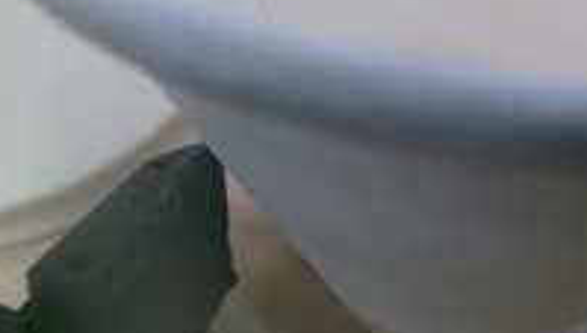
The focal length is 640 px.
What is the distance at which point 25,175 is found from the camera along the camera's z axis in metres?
0.12

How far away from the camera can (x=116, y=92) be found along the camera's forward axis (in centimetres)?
12.5

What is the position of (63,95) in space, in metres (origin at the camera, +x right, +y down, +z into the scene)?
(-0.042, -0.013, 0.127)

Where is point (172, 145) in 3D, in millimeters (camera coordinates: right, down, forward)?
(-22, -4, 124)

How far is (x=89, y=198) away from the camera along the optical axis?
0.12 meters

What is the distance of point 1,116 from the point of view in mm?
127

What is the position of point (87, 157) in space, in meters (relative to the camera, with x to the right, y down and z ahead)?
(-0.035, -0.002, 0.119)

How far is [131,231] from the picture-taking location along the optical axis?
73 mm

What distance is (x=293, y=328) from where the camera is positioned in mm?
109

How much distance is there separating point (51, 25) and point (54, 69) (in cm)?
1.1

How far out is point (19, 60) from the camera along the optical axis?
13.3cm

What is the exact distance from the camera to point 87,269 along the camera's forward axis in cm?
6.7

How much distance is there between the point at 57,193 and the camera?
0.388ft
